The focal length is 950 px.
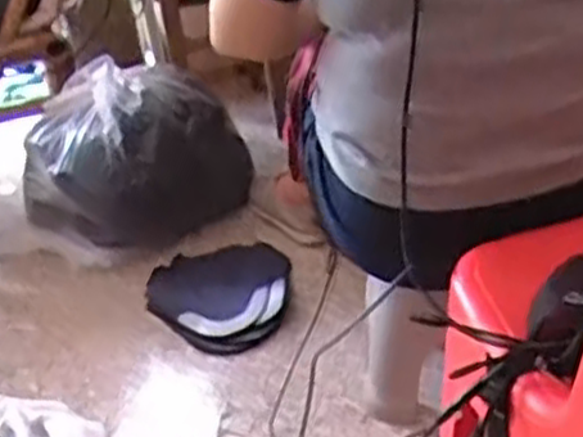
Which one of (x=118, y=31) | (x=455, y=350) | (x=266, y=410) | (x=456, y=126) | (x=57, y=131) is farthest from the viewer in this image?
(x=118, y=31)

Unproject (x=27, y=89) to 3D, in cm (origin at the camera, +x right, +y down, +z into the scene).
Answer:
(-66.4, -32.4, 242.4)

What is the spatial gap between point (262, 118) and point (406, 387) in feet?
3.221

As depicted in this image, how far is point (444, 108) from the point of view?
970 millimetres

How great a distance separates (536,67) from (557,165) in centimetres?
12.2

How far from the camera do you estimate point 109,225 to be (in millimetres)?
1698

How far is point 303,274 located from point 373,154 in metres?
0.661

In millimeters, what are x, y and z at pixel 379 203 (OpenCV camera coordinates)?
(98, -16, 1047)

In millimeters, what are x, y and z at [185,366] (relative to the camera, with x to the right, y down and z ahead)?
(-157, 220, 1404)

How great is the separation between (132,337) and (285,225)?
37.0 cm

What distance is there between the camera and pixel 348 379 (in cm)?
134.3

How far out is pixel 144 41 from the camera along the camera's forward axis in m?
2.389

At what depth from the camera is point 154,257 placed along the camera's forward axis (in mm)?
1652

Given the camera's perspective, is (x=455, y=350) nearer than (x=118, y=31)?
Yes

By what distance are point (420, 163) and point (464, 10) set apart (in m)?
0.164

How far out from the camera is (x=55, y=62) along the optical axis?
2069 mm

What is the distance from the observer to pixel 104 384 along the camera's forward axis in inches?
56.27

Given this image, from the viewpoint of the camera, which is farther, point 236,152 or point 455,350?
point 236,152

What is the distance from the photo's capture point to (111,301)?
1.570 m

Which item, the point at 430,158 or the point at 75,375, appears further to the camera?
the point at 75,375

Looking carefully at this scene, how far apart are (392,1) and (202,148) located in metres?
0.870

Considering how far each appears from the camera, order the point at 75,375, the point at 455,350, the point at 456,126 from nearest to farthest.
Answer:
1. the point at 455,350
2. the point at 456,126
3. the point at 75,375

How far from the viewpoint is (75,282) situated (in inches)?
64.12
